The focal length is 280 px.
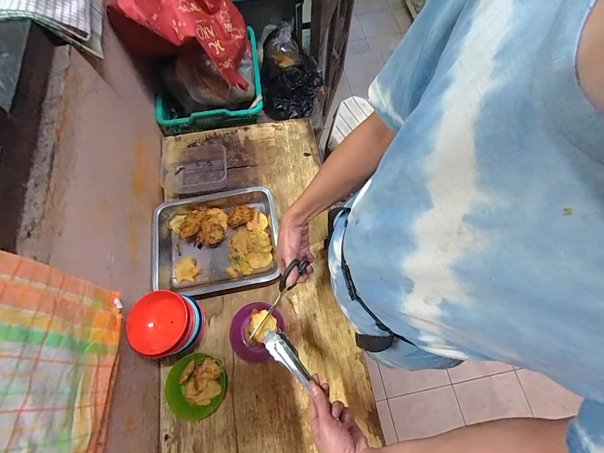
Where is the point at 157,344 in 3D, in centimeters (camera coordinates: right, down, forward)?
(-27.3, 22.3, 52.3)

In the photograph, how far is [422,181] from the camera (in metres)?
0.253

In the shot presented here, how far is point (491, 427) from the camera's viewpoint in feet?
1.097

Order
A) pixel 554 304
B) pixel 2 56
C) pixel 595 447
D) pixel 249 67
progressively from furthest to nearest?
pixel 249 67 > pixel 2 56 > pixel 595 447 > pixel 554 304

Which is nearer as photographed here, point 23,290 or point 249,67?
point 23,290

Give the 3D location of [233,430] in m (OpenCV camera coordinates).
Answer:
(-0.137, 0.412, 0.560)

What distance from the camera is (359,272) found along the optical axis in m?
0.376

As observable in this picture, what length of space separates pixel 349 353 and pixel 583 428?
39.8 centimetres

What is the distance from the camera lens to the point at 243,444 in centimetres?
55.2

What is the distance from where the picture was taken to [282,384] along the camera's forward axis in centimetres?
59.1

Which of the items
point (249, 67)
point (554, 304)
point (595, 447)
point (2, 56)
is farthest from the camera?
point (249, 67)

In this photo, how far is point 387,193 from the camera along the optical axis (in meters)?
0.311

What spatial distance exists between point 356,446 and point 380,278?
28.4cm

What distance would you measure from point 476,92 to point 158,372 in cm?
69.6

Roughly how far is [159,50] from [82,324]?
2.275 feet

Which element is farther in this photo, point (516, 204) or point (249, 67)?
point (249, 67)

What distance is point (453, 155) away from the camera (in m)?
0.217

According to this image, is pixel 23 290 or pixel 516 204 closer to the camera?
pixel 516 204

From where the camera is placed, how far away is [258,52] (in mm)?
944

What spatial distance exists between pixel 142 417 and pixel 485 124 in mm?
675

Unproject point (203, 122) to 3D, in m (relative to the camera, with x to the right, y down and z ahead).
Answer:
(-0.296, -0.312, 0.832)

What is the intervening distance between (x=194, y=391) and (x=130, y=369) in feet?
0.449

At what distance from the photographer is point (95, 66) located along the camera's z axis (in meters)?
0.539
